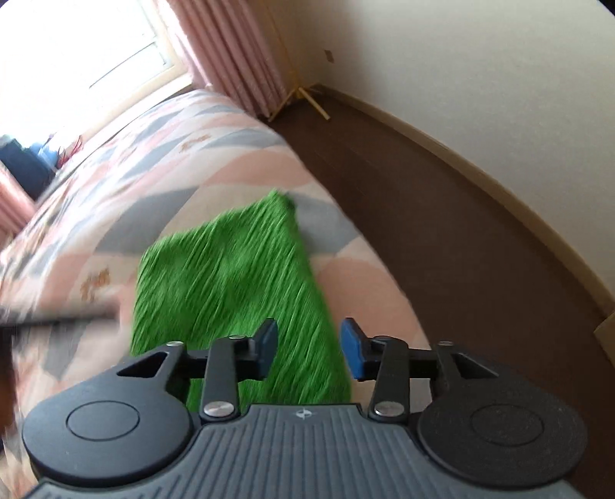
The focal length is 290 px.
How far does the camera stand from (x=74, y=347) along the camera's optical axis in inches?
13.20

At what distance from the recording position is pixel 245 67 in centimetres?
147.9

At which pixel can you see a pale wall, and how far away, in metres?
(481,69), 0.640 metres

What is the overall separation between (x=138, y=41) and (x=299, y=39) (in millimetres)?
1448

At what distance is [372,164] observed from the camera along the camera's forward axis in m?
1.246

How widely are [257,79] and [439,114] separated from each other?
120.8 centimetres

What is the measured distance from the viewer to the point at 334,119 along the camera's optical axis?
1.578 m

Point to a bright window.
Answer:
[77, 50]

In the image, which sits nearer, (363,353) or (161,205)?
(363,353)

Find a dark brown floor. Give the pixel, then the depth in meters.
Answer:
(442, 215), 0.975 meters

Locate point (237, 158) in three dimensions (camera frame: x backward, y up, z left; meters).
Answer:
(-0.452, 0.173, 0.114)

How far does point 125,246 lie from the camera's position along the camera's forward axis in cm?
41.4

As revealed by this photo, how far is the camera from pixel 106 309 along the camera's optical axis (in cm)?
35.0

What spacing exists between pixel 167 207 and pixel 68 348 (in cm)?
30.4

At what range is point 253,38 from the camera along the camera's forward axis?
53.26 inches

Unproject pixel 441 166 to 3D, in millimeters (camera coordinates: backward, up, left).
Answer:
(-1105, 412, -594)

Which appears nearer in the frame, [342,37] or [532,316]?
[532,316]

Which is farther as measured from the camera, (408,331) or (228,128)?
(228,128)

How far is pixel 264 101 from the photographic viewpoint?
171.0cm

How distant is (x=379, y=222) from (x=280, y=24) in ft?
4.770
